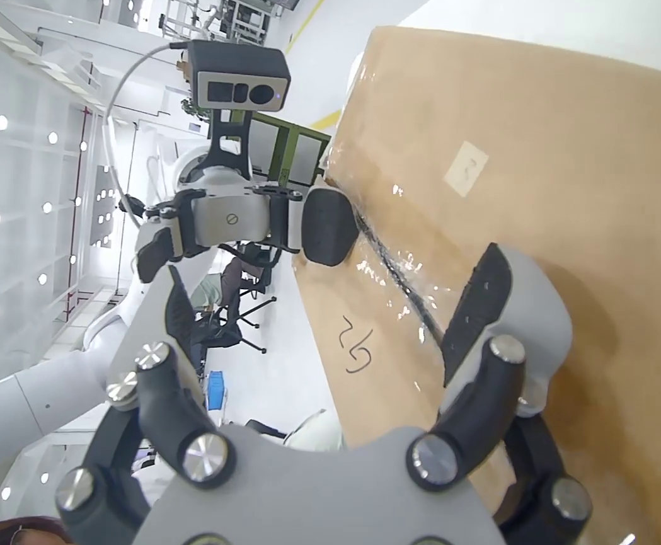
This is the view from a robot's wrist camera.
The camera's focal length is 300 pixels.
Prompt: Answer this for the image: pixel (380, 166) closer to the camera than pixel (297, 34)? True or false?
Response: True.

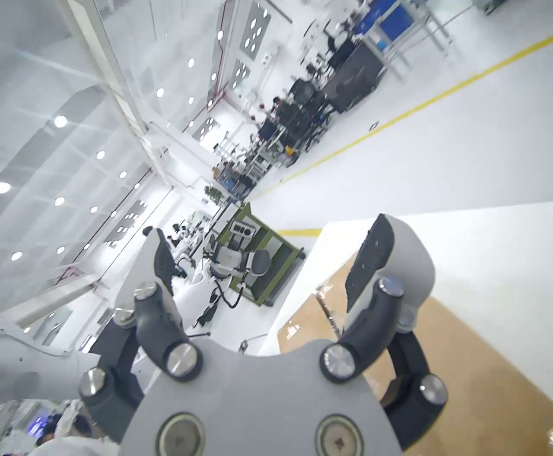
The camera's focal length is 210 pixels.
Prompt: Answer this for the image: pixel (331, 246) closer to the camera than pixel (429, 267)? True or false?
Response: False.

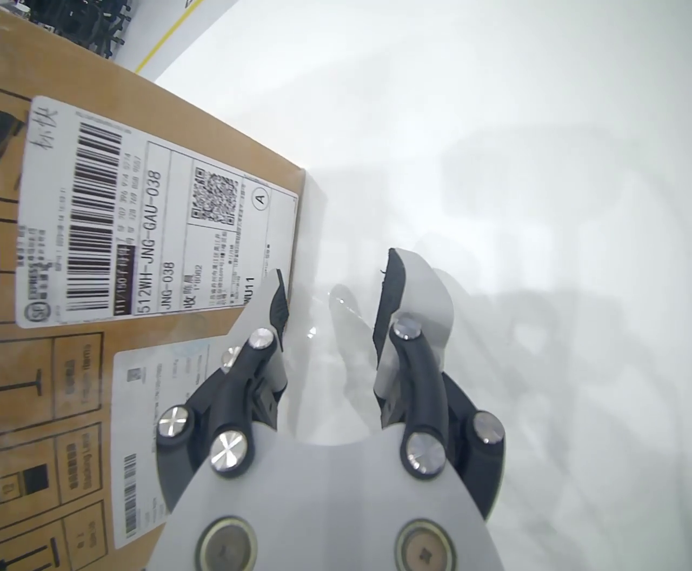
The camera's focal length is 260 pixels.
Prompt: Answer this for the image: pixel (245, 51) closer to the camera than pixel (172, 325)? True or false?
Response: False.

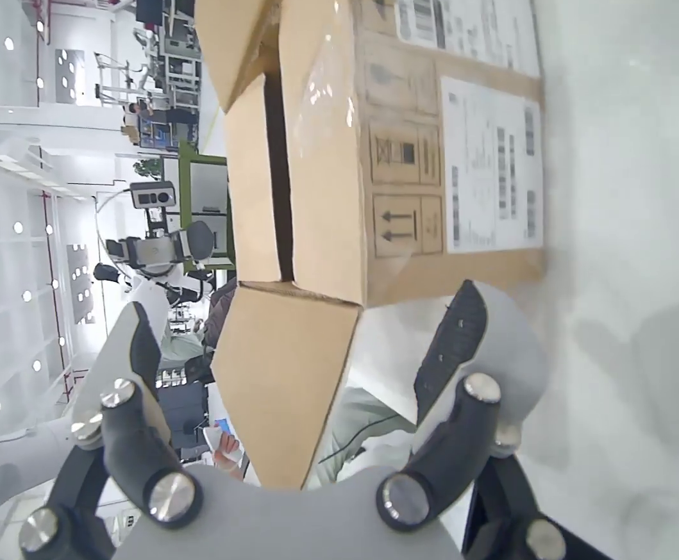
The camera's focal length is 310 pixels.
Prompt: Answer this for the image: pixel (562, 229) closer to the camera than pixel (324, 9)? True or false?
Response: False.

